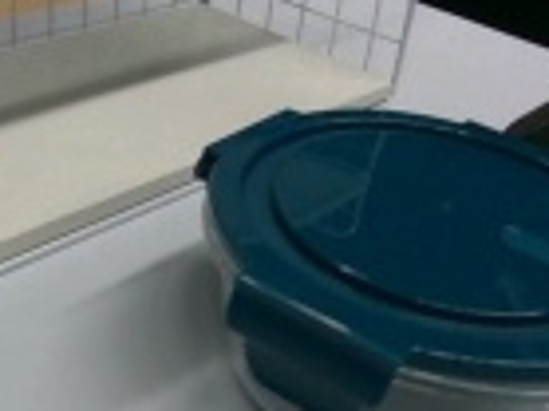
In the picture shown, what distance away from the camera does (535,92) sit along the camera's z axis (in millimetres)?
573

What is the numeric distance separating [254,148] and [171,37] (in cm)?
25.8

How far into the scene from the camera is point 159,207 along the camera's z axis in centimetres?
38.3

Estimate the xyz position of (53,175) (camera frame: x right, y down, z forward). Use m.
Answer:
(-0.096, -0.013, 0.365)

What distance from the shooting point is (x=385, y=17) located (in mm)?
662

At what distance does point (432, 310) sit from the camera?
224 millimetres

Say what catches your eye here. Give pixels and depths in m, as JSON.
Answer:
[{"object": "dark blue clip lid", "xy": [444, 250], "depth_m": 0.248}]

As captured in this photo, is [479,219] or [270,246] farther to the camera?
[479,219]

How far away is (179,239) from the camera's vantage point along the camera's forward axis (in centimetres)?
36.4

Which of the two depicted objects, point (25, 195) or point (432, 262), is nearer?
point (432, 262)

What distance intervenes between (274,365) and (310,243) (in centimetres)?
3.6

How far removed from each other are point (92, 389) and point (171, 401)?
0.026 m

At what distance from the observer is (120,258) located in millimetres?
344

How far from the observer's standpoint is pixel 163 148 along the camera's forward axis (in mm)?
401

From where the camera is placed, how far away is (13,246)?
1.067ft

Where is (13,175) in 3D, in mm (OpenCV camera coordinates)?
(-111, -13, 360)

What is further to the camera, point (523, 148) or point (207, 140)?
point (207, 140)

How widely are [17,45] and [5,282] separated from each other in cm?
20.6
